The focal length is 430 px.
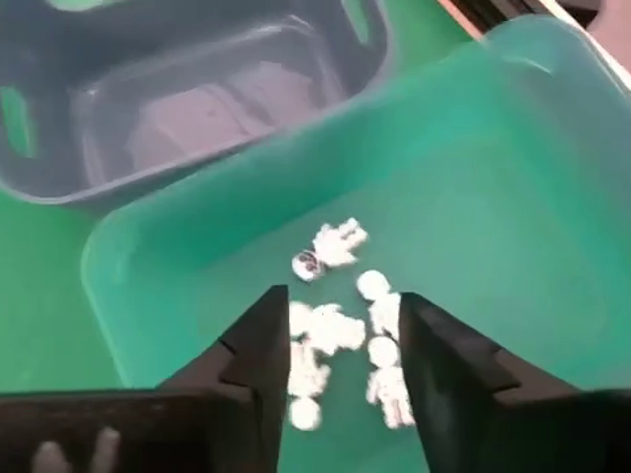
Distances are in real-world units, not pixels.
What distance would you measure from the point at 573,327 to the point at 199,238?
0.536ft

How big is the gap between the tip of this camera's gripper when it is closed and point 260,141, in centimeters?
7.0

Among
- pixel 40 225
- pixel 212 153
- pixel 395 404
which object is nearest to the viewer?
pixel 212 153

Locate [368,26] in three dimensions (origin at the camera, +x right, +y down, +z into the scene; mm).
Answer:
(21, -85, 173)

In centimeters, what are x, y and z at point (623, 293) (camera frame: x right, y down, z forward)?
(12.8, 2.4, 17.9)

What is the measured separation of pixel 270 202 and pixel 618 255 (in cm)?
14.6

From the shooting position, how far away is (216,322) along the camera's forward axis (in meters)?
0.19

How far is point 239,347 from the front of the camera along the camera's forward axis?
7.4cm

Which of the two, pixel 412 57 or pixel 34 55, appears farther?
pixel 412 57

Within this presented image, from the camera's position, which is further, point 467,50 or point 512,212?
point 512,212

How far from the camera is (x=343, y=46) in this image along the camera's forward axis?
19.9 cm

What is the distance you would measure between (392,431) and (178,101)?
185 millimetres

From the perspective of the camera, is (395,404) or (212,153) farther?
(395,404)

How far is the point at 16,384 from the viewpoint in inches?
7.41

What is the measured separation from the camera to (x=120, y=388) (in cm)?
18.6

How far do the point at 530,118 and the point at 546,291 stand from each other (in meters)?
0.07

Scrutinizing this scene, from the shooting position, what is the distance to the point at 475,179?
201 mm

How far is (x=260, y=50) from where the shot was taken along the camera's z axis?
0.22 m

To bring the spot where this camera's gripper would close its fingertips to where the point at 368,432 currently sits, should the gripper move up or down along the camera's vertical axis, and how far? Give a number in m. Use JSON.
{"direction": "down", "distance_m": 0.062}

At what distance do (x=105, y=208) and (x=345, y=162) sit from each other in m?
0.10

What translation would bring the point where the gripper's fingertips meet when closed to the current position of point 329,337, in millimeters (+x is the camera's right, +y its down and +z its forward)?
(-3, 23, 71)

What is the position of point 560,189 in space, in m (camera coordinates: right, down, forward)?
(0.109, -0.021, 0.192)

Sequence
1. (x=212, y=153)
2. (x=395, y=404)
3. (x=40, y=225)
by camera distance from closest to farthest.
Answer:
(x=212, y=153) < (x=395, y=404) < (x=40, y=225)

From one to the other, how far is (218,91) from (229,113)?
1.5 cm

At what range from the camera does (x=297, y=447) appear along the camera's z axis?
0.18 metres

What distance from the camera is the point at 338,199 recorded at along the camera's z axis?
200 mm

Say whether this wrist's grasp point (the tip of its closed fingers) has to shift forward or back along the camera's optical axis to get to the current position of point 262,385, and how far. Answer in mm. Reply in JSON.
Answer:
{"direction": "back", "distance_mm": 40}
